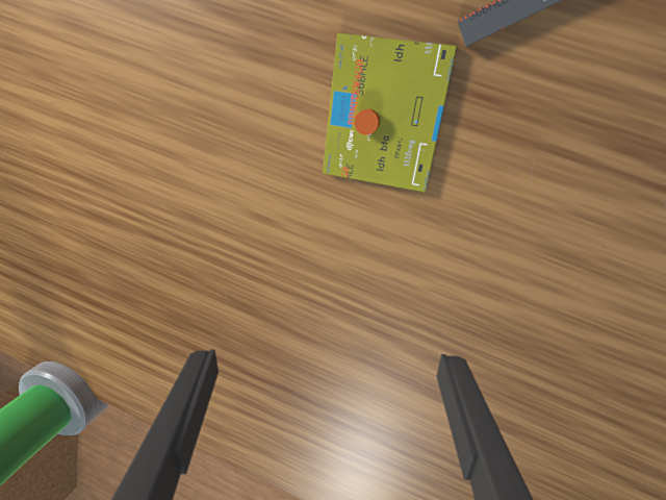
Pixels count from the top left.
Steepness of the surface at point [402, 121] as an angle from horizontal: 0°
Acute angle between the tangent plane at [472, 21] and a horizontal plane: 0°
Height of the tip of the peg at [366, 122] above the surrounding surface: 0.8 centimetres
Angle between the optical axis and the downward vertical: 27°
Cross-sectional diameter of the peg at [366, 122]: 1.5 centimetres
